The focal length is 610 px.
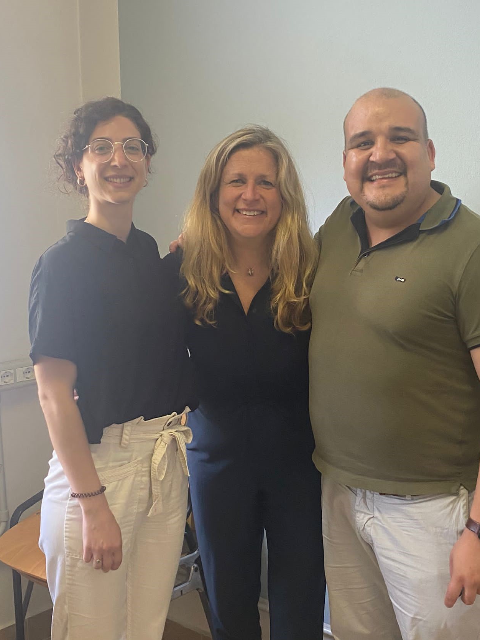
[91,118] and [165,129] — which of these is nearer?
[91,118]

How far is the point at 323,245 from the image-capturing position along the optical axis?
1515 millimetres

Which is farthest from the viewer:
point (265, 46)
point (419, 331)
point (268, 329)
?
point (265, 46)

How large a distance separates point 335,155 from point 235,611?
1.27 meters

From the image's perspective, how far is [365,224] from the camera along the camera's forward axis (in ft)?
4.62

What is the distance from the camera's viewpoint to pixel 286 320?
1455mm

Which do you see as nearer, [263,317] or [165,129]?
[263,317]

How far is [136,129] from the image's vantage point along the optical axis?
1390 millimetres

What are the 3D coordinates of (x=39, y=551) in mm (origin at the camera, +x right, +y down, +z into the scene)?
(-614, 707, 1850)

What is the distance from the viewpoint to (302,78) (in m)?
1.80

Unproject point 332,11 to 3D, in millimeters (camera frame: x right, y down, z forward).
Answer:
(255, -853, 1711)

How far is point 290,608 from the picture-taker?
1.52m

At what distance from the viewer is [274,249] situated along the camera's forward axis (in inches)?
58.9

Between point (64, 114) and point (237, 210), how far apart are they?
1.12 m

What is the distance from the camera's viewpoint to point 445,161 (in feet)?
5.04

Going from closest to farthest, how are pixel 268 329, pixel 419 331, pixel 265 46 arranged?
1. pixel 419 331
2. pixel 268 329
3. pixel 265 46

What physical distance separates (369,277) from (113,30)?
1.56 metres

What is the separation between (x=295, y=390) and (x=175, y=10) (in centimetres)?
141

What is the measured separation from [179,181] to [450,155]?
0.98 meters

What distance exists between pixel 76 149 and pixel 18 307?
934 mm

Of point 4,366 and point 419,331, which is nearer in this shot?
point 419,331

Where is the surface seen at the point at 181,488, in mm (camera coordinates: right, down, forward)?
(-138, 400, 1438)

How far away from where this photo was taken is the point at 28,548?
187 cm
